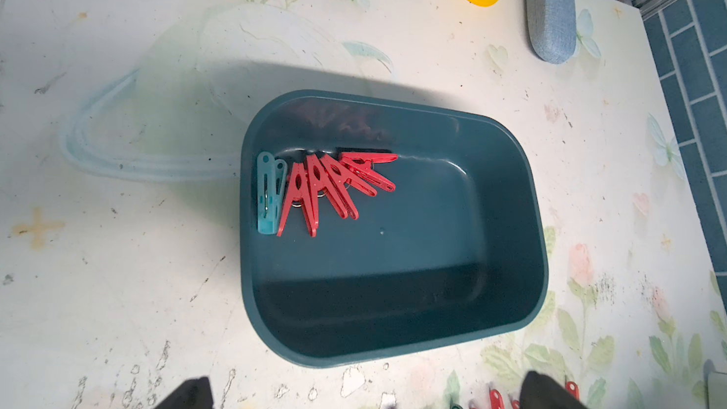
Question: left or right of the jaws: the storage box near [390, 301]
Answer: right

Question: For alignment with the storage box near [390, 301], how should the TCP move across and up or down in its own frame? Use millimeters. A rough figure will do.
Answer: right 20; down 119

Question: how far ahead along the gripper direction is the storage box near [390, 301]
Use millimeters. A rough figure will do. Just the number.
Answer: 149

